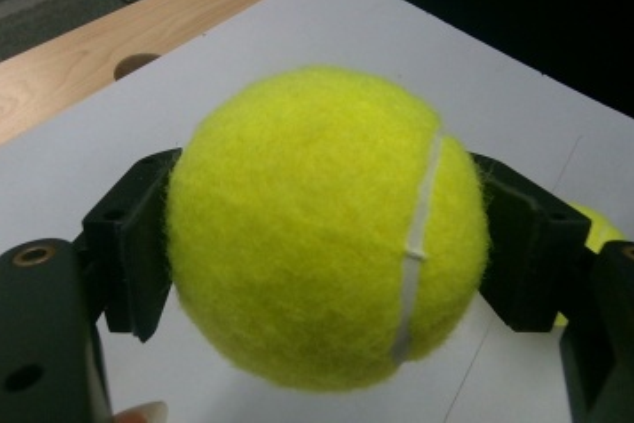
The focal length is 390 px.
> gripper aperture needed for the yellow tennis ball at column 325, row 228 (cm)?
4.8 centimetres.
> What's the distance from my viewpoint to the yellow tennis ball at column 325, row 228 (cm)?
4.8 centimetres.
